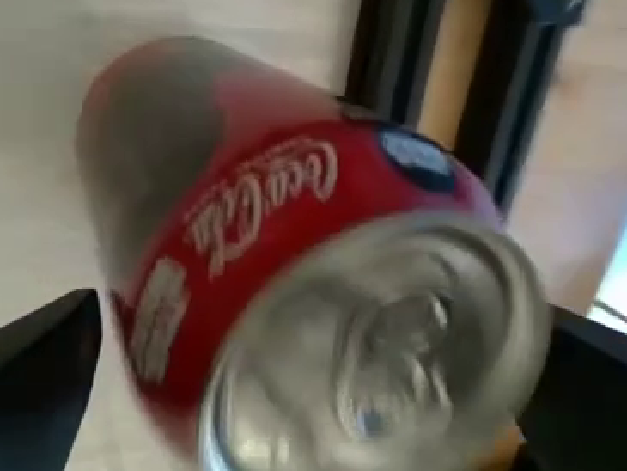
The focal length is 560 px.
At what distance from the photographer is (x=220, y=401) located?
0.07 metres

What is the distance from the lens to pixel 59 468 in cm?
8.6

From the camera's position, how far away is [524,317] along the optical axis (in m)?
0.08

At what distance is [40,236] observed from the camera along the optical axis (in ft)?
0.55

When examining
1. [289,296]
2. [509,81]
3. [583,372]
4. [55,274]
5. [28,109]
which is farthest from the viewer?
[509,81]

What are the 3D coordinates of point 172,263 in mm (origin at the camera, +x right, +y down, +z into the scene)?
(-19, 4, 72)

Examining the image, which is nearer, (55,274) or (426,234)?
(426,234)

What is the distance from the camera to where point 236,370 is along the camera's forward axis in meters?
0.07

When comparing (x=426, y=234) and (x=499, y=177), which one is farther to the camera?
(x=499, y=177)

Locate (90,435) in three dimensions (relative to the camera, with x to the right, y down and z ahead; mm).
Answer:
(-86, 78, 207)

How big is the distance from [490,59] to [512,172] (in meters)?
0.04

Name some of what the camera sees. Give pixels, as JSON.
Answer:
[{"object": "red can", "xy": [282, 322]}]

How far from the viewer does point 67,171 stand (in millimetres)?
162

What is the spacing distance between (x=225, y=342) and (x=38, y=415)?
0.112 ft

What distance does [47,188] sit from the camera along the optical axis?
0.16 m

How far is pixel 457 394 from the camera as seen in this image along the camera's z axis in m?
0.08

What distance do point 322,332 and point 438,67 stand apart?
15.4 centimetres

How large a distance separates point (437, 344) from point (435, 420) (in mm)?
13
